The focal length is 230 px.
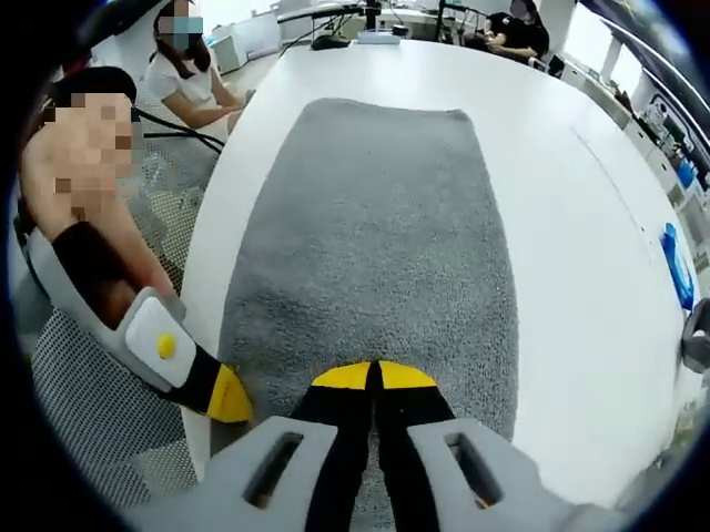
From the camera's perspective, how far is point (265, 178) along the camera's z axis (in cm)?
18.6

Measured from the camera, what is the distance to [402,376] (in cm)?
8.9

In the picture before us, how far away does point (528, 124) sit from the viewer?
0.240 m

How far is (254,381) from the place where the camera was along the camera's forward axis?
0.346ft

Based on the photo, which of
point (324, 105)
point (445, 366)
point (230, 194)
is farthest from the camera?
point (324, 105)

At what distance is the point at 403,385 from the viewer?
0.269 feet

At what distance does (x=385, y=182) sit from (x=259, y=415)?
175 mm

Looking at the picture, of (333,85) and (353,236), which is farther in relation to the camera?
(333,85)

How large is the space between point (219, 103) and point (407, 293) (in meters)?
1.030

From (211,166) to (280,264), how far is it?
170mm

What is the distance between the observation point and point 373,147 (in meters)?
0.186

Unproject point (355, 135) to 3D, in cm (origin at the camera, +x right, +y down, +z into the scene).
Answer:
(-1.2, -11.2, 19.6)

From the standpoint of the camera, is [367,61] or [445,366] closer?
[445,366]

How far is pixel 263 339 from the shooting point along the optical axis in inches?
4.62

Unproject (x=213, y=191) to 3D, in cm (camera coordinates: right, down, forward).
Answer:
(-15.1, -6.5, 18.5)

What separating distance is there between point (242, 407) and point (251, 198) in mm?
158

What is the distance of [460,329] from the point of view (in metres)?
0.121

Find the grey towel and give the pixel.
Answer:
(376, 233)

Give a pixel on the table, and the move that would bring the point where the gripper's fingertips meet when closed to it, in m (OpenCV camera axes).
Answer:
(566, 221), offset (0.180, -0.091, 0.038)
